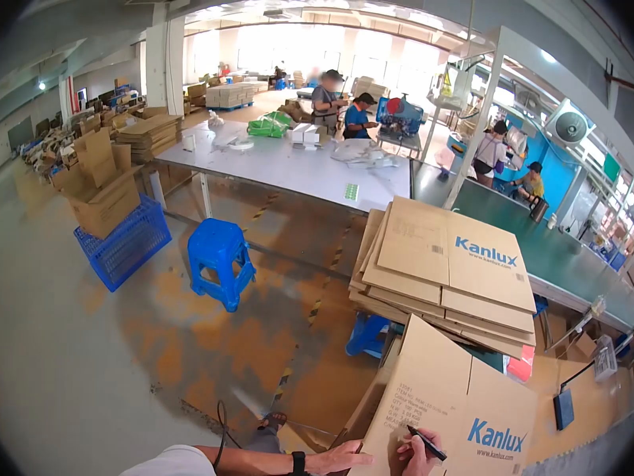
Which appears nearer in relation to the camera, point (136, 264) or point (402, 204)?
point (402, 204)

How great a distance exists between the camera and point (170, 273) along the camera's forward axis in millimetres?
1703

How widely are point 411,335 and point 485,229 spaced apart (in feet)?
2.77

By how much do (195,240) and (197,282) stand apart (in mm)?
300

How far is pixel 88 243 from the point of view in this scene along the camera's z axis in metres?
1.33

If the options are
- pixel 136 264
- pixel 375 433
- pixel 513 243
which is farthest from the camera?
pixel 136 264

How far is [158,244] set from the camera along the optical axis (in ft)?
6.12

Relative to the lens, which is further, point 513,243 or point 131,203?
point 131,203

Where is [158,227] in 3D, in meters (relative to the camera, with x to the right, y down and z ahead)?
(-1.432, -0.104, 1.871)

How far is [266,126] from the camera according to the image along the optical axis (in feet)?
7.01

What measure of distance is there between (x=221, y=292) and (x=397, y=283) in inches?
45.17

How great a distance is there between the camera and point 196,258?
4.582ft

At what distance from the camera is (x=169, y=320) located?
1.41 meters

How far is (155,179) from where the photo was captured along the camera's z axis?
201.4cm

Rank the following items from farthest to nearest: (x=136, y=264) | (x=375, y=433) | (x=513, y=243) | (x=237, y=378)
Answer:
(x=136, y=264) → (x=237, y=378) → (x=513, y=243) → (x=375, y=433)

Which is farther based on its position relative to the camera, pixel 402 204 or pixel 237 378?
pixel 237 378

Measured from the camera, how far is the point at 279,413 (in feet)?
3.71

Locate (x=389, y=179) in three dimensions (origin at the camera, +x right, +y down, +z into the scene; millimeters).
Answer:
(580, -465, 1851)

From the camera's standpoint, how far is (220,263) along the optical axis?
53.77 inches

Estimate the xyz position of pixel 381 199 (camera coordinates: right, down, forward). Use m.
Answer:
(0.430, -0.261, 1.587)

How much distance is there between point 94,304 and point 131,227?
2.421 ft

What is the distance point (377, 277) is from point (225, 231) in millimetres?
995

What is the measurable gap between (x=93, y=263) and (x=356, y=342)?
6.935 feet
